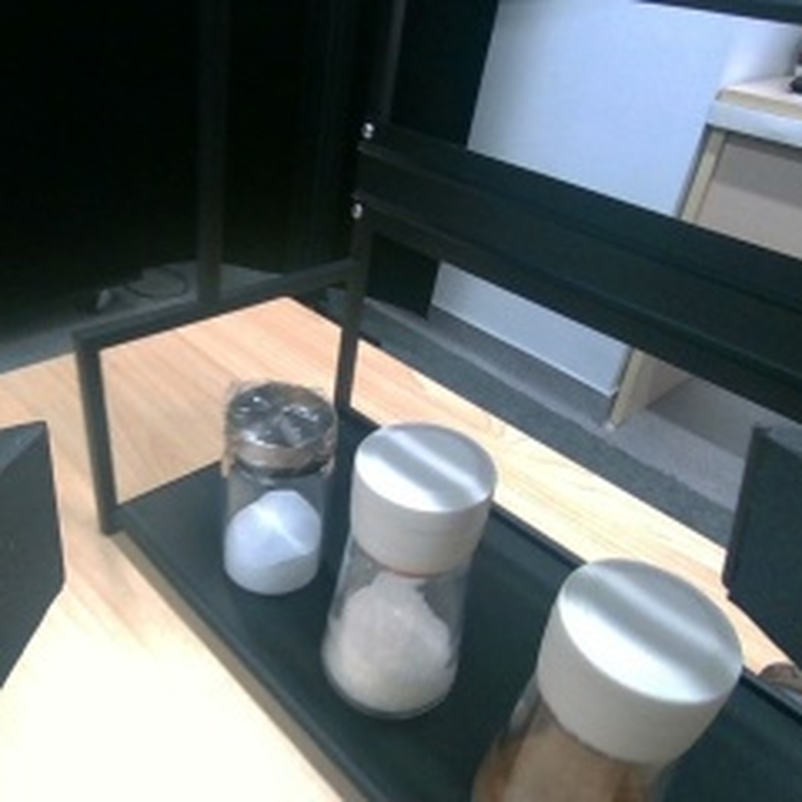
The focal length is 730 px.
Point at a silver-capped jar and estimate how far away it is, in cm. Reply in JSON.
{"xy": [282, 416], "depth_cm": 35.9}
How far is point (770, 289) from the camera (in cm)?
29.5
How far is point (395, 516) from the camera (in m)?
0.276
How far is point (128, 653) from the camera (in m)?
0.386
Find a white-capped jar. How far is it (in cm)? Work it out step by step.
Location: (422, 472)
Edges: (344, 560), (466, 581)
Apparent size = √((466 - 344)² + (581 - 560)²) = 124 px
Physical size ≈ 5.2 cm
Distance = focal length · physical size / apparent size = 730 · 5.2 / 124 = 30.6 cm
